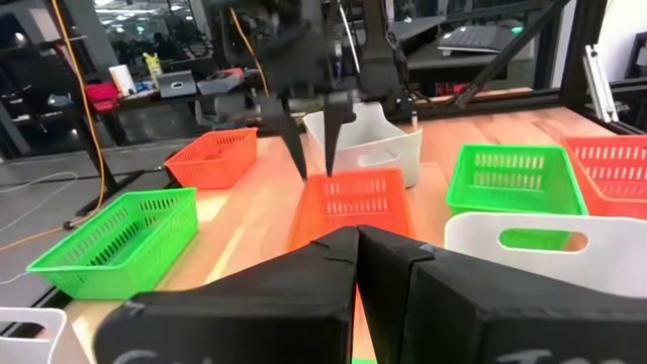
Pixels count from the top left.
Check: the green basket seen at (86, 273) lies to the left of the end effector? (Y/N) Y.
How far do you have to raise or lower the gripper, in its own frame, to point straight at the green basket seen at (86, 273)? The gripper's vertical error to the green basket seen at (86, 273), expressed in its own frame, is 13.8 cm down.
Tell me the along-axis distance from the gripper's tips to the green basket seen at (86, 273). In the gripper's forward direction, the gap from the tips to the green basket seen at (86, 273) measures 17.8 cm.
